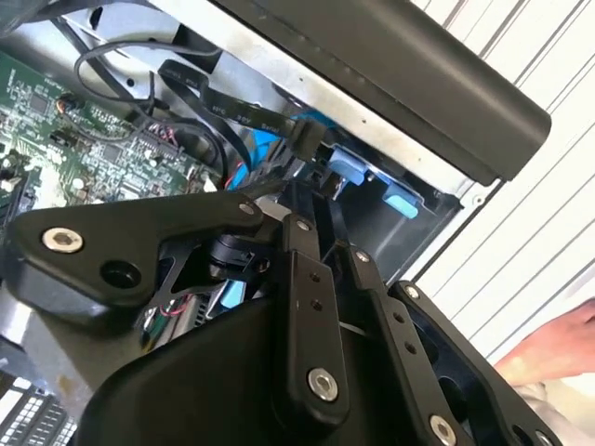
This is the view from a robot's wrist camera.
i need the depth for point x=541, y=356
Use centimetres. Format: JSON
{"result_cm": 53.2}
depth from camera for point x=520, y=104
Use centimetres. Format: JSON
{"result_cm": 14.3}
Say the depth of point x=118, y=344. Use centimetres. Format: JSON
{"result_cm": 7.0}
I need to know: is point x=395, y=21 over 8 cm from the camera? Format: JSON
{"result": true}
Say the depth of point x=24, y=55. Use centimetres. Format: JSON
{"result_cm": 27.1}
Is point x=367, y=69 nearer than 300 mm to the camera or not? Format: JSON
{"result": true}
